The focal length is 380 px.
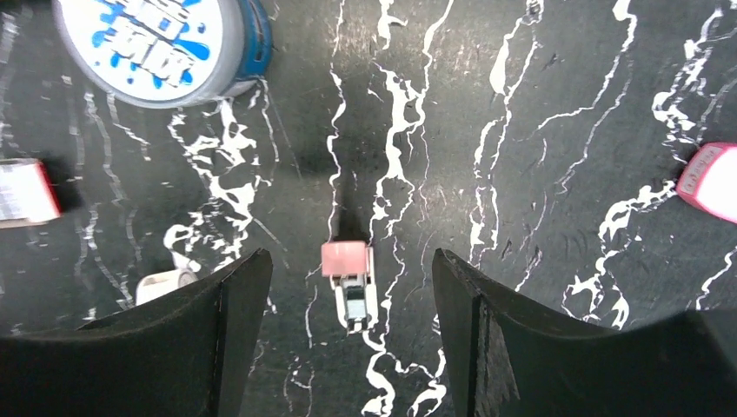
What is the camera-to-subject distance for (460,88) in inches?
8.53

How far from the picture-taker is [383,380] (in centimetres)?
29.2

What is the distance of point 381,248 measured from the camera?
0.252 metres

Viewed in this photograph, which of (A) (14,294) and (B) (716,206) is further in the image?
(A) (14,294)

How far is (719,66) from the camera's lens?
0.212m

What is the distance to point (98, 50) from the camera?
14.6cm

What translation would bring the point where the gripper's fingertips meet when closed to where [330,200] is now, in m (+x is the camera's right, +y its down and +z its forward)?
(-0.017, -0.025, 0.091)

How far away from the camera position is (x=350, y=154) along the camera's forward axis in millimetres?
230

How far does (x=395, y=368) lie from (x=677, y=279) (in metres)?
0.211

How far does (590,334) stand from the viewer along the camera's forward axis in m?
0.061

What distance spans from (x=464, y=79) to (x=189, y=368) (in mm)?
196

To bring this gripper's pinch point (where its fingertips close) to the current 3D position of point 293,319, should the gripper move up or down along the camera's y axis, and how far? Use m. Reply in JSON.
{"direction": "down", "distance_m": 0.060}

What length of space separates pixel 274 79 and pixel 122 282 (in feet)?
0.585

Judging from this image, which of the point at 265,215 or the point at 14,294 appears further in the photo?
the point at 14,294

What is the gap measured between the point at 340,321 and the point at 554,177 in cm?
17.3

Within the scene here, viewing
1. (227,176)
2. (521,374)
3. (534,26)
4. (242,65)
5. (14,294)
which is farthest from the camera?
(14,294)

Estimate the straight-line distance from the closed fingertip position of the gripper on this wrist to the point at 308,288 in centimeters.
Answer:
12.4

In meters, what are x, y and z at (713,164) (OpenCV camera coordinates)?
(0.199, -0.028, 0.215)

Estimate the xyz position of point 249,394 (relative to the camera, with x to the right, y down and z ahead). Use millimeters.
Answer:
(-95, 145, 297)

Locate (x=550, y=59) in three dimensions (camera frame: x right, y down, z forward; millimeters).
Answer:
(102, -86, 211)

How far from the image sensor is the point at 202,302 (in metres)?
0.091

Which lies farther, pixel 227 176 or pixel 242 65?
pixel 227 176

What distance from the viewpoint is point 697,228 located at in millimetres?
247

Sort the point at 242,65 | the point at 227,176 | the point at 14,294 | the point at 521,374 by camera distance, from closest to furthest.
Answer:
the point at 521,374 < the point at 242,65 < the point at 227,176 < the point at 14,294

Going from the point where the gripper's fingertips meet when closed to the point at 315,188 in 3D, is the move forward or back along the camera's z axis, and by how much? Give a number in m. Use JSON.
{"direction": "forward", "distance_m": 0.089}

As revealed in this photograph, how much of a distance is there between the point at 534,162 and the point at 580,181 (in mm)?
33

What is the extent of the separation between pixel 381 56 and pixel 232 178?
0.382ft
